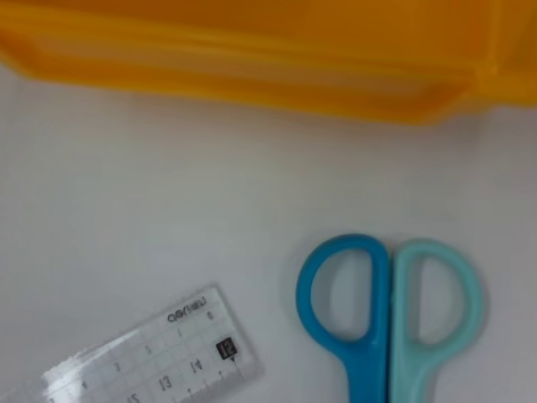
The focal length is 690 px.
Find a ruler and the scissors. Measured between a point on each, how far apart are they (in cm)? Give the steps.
Ruler: pixel (131, 387), depth ≈ 19.9 cm
Scissors: pixel (391, 367), depth ≈ 19.6 cm
Gap in the image plane ≈ 7.4 cm
Depth gap = 19.9 - 19.6 = 0.3 cm
Distance = √(gap in the image plane² + depth gap²) = √(7.4² + 0.3²) = 7.4 cm
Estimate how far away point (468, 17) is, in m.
0.19
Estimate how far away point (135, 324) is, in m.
0.20
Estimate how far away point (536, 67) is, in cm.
14.6
